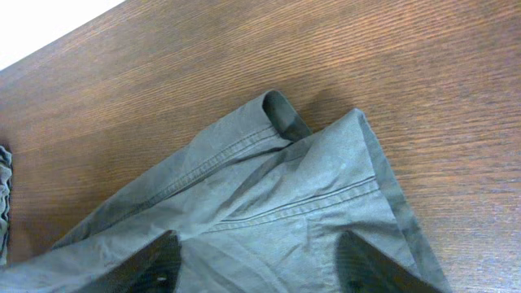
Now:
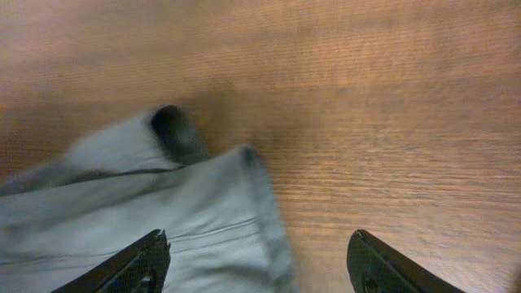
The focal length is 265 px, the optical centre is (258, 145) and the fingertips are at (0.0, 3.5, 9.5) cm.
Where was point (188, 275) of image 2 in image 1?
[319, 233]
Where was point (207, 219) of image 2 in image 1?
[329, 181]
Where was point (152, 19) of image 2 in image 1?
[213, 31]
